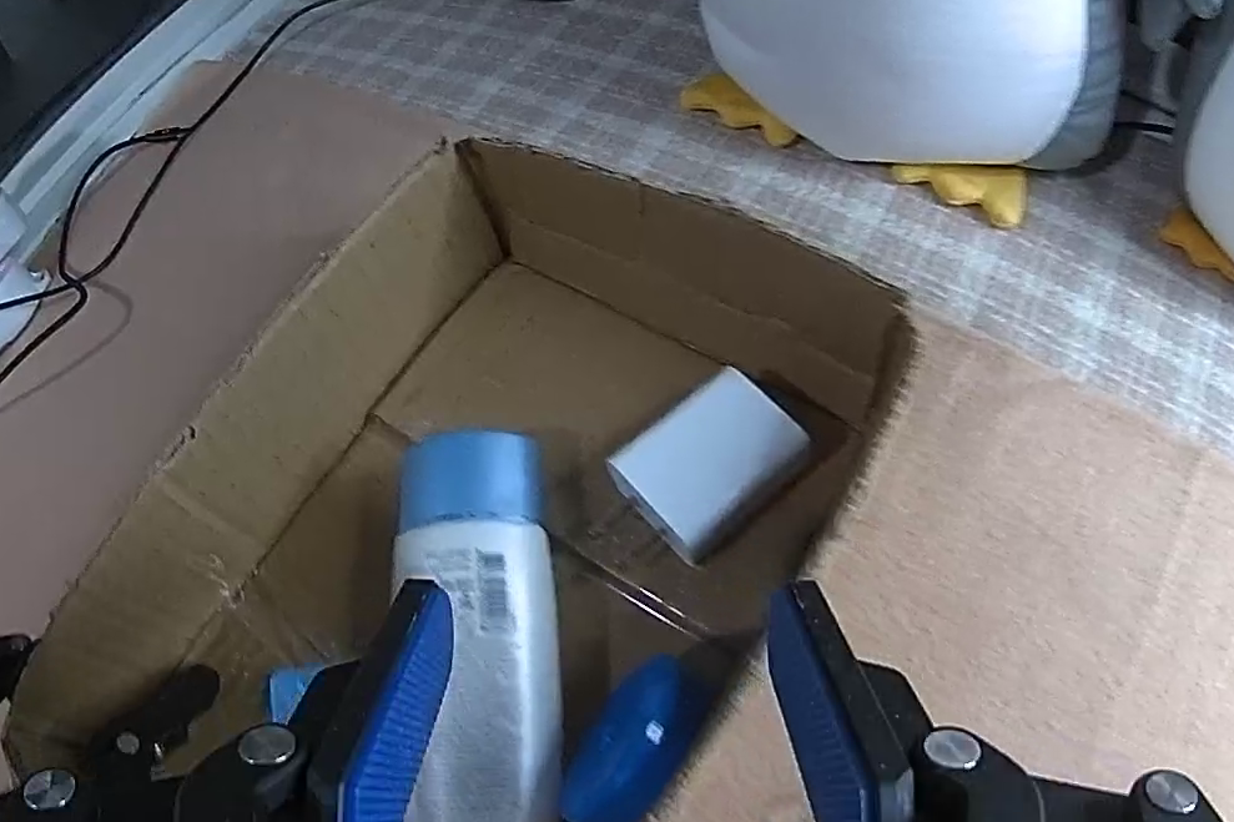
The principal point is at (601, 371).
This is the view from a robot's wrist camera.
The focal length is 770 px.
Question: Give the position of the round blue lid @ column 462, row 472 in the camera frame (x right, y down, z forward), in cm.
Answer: (-4.2, 2.0, 21.7)

